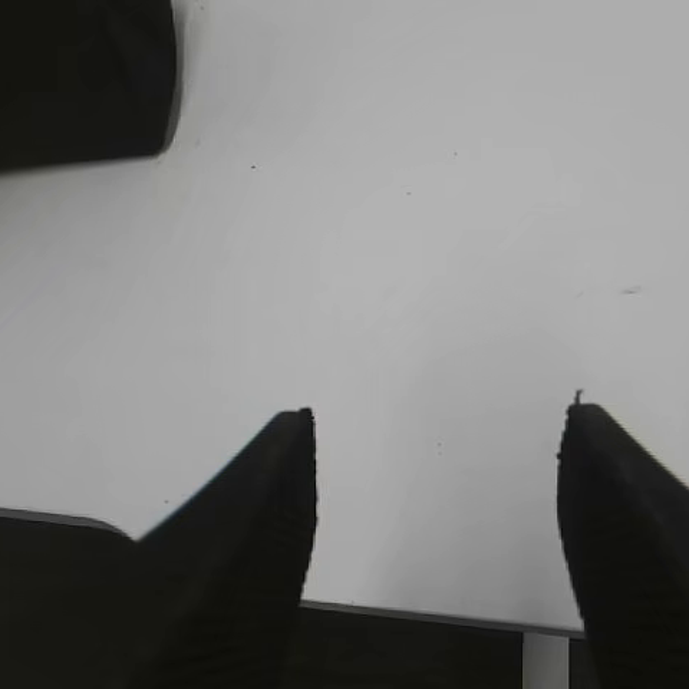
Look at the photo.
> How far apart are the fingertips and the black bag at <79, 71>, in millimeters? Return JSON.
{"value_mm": 369}
